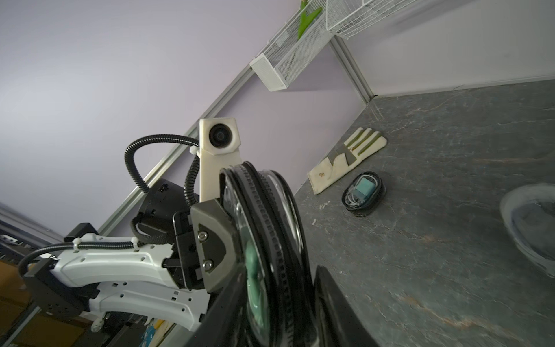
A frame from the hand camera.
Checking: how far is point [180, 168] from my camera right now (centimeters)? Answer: 60.6 cm
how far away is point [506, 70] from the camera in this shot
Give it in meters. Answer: 0.422 m
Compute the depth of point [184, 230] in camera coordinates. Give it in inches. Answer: 6.3 in
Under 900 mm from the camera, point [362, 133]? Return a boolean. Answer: true
